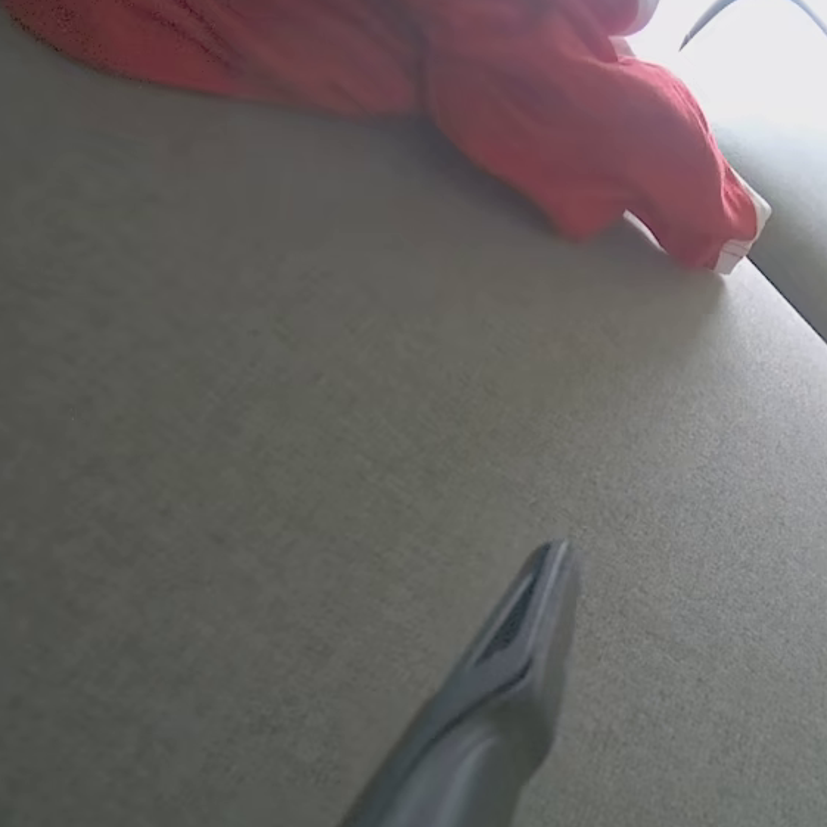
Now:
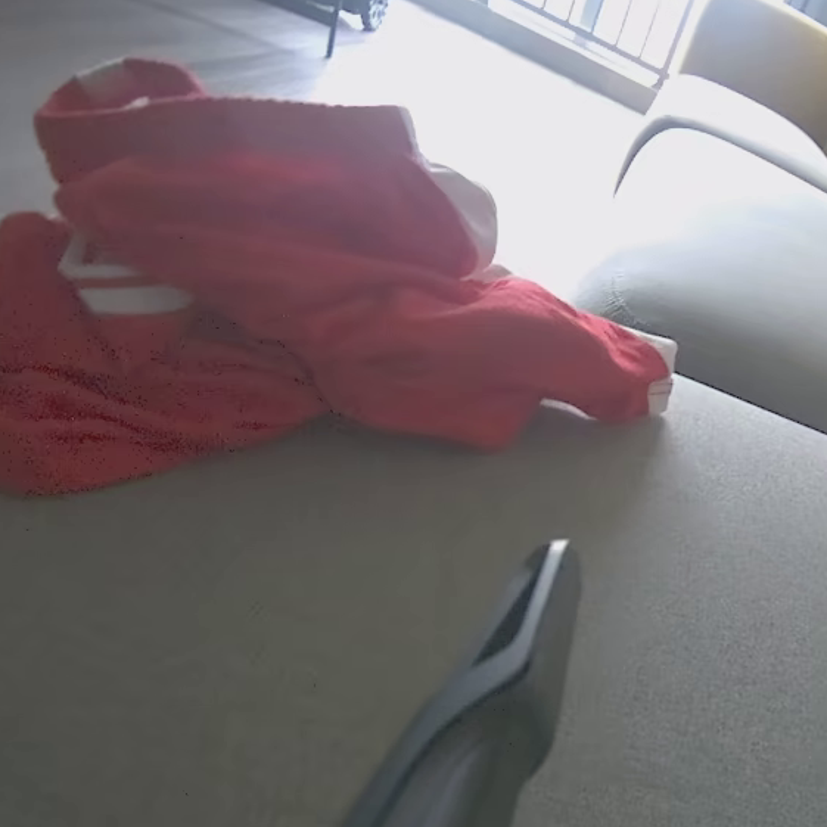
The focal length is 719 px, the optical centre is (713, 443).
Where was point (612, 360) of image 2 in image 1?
[719, 198]
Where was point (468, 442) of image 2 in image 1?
[549, 217]
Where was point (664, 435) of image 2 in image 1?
[722, 298]
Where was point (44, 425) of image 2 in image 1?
out of view
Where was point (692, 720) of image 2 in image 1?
[697, 586]
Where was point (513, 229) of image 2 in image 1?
hidden
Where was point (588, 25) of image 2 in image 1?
out of view
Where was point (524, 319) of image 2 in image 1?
[666, 109]
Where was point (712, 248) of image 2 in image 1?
[791, 133]
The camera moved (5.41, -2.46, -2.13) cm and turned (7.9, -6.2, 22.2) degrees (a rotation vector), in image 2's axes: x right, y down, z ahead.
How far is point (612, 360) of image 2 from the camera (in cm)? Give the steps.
In image 1: (719, 198)
Lens distortion: small
Without the rotation = (719, 198) rotated by (-7.9, 6.2, -22.2) degrees = (722, 303)
Disparity in x = 722 - 612 = 110 px
Pixels from centre = 722 - 713 = 9 px
Depth = (focal length * move right - pixels from centre * move ahead) / disparity = (719 * 5.41 - 9 * (-2.13)) / 110 = (3889.79 - (-19.17)) / 110 = 3908.96 / 110 = 35.5 cm
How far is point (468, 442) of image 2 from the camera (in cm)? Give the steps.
In image 1: (549, 217)
Lens distortion: small
Without the rotation = (549, 217) rotated by (-7.9, 6.2, -22.2) degrees = (580, 383)
Disparity in x = 580 - 468 = 112 px
Pixels from centre = 580 - 713 = -133 px
Depth = (focal length * move right - pixels from centre * move ahead) / disparity = (719 * 5.41 - (-133) * (-2.13)) / 112 = (3889.79 - 283.29) / 112 = 3606.5 / 112 = 32.2 cm
